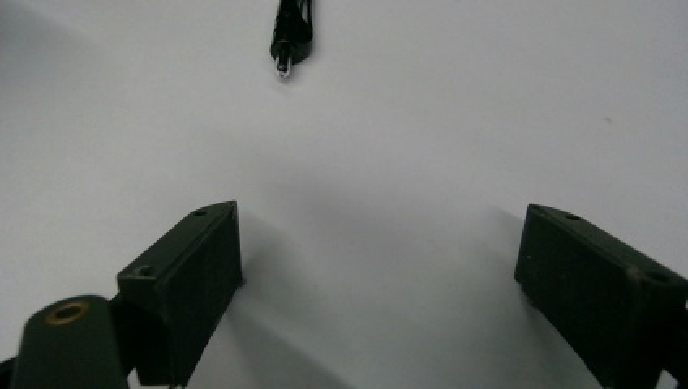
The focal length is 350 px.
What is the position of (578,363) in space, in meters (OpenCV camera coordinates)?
(0.062, 0.045, 0.092)

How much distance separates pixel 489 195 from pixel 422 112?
3.9 cm

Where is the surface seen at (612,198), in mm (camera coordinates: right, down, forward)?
(88, 1, 115)

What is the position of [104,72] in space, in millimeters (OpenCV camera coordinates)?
(-97, -50, 142)

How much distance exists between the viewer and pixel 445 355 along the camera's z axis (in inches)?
3.66

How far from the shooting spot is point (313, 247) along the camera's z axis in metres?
0.11

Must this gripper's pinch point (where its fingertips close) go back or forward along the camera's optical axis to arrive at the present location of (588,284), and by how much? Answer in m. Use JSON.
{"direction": "back", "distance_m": 0.047}

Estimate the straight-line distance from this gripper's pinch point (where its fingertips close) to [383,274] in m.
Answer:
0.02

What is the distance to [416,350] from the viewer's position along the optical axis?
0.307ft

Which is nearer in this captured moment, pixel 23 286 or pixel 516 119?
pixel 23 286

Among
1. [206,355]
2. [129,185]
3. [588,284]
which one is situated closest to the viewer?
[588,284]

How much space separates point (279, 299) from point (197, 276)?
1.49 inches

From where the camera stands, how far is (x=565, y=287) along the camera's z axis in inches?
2.80

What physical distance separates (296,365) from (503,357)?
5.5cm

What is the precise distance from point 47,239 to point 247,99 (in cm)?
7.9

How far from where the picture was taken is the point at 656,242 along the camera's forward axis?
10.8 centimetres

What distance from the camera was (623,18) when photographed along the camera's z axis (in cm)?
15.8

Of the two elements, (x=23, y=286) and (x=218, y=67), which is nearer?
(x=23, y=286)

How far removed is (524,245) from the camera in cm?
8.5

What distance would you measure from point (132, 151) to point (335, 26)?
3.83 inches

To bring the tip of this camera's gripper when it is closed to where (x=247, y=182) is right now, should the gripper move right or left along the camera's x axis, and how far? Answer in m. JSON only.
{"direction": "left", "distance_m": 0.041}

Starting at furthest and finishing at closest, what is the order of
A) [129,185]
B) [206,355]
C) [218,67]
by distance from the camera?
1. [218,67]
2. [129,185]
3. [206,355]

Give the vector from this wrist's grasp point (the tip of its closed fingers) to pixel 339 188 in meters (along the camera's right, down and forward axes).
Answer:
(-0.010, -0.008, 0.004)

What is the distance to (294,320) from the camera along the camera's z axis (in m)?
0.10

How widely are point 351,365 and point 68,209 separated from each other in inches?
4.00

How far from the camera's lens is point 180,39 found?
152mm
